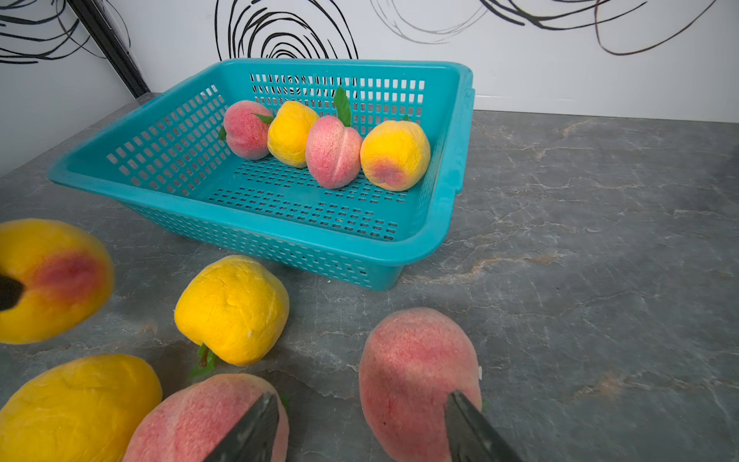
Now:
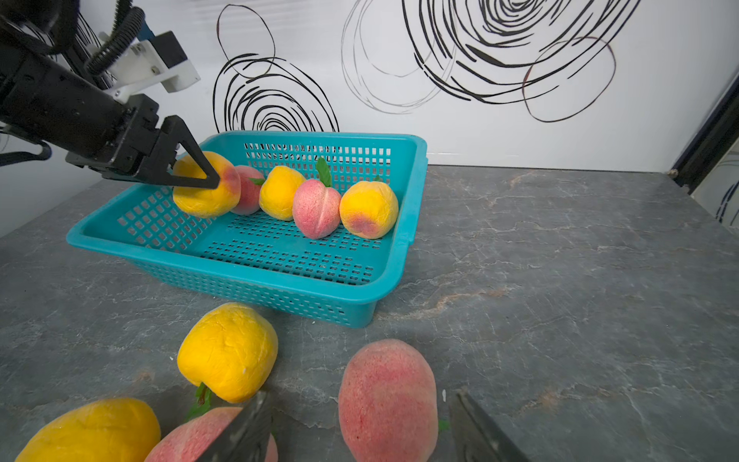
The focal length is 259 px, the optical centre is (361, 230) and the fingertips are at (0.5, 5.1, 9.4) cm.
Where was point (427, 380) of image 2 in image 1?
[471, 362]
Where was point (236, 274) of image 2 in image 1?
[243, 223]
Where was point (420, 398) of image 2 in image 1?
[464, 383]
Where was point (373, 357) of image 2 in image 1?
[404, 330]
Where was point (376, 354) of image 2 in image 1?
[408, 327]
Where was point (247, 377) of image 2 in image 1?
[253, 341]
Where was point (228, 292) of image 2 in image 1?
[234, 243]
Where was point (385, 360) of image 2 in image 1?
[420, 335]
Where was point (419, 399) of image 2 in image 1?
[463, 384]
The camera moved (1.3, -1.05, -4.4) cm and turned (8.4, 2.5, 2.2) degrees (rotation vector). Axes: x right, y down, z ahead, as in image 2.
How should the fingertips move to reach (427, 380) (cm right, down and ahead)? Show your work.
Match in image 1: (471, 362)
Lens distortion: small
Corrected for the turn = (471, 362) rotated by (-8.4, -2.5, -2.2) degrees = (473, 406)
Parallax in x = 473 - 427 = 46 px
Pixels from centre = 473 - 361 = 112 px
Depth = (focal length × move right - pixels from centre × move ahead) / parallax = (259 × 1.3 - 112 × (-4.4)) / 46 = (336.7 - (-492.8)) / 46 = 829.5 / 46 = 18.0 cm
Right of the camera ≈ 4.6 cm
Down from the camera ≈ 9.8 cm
From the fingertips = (right, down, depth) - fingertips = (4.6, 9.8, 18.0) - (0.5, 5.1, 9.4) = (4.1, 4.7, 8.6) cm
Would the fingertips close on that exact spot? no
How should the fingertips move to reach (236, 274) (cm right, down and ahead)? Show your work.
Match in image 1: (243, 223)
Lens distortion: small
Corrected for the turn = (243, 223) rotated by (-8.4, -2.5, -2.2) degrees = (229, 266)
Parallax in y = 266 - 274 = -8 px, too small to triangulate
Depth ≈ 20.3 cm
Right of the camera ≈ -9.9 cm
Down from the camera ≈ 3.2 cm
From the fingertips = (right, down, depth) - fingertips = (-9.9, 3.2, 20.3) - (0.5, 5.1, 9.4) = (-10.4, -1.9, 10.9) cm
Would the fingertips close on that exact spot? no
